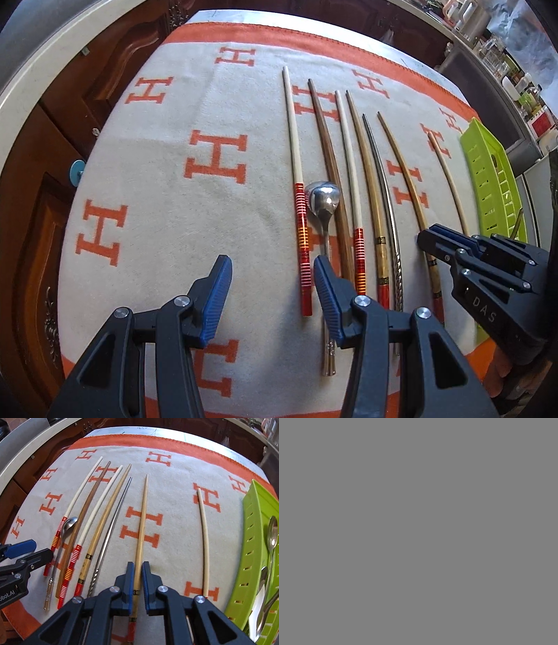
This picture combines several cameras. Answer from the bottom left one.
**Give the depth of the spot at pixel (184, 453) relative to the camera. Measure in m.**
0.213 m

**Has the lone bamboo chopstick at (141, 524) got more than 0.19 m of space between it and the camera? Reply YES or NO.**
NO

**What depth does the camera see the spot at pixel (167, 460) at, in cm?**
20.1 cm

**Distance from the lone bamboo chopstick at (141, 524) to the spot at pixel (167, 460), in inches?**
5.7 in

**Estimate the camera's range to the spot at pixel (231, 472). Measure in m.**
0.193 m

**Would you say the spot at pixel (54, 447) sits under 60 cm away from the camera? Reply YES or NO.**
YES

